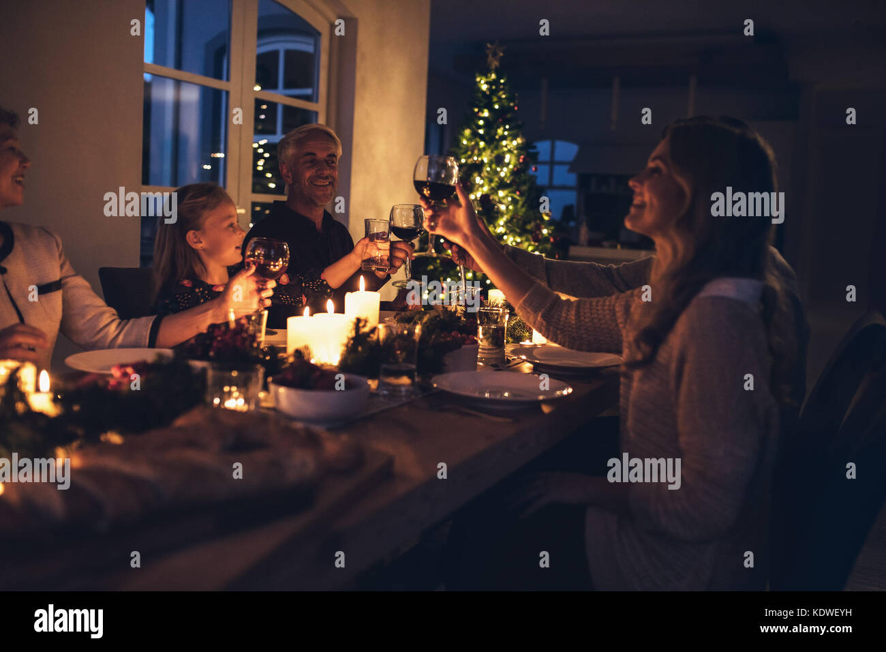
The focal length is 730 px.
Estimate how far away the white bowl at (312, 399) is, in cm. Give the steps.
Edges: (273, 404), (369, 396)
Actual size ≈ 15.2 cm
Apparent size = √((369 - 273)² + (404 - 396)²) = 96 px
Depth = focal length · actual size / apparent size = 730 · 15.2 / 96 = 115.6 cm
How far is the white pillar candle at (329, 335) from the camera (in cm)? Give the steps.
Edges: (331, 311), (331, 365)
Actual size ≈ 11.2 cm
Apparent size = 365 - 311 = 54 px
Depth = focal length · actual size / apparent size = 730 · 11.2 / 54 = 151.4 cm
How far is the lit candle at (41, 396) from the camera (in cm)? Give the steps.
Edges: (41, 370), (56, 416)
Actual size ≈ 6.6 cm
Apparent size = √((56 - 41)² + (416 - 370)²) = 48 px
Depth = focal length · actual size / apparent size = 730 · 6.6 / 48 = 100.4 cm
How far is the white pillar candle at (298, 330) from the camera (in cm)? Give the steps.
Edges: (308, 306), (288, 354)
Actual size ≈ 10.5 cm
Apparent size = √((308 - 288)² + (354 - 306)²) = 52 px
Depth = focal length · actual size / apparent size = 730 · 10.5 / 52 = 147.4 cm
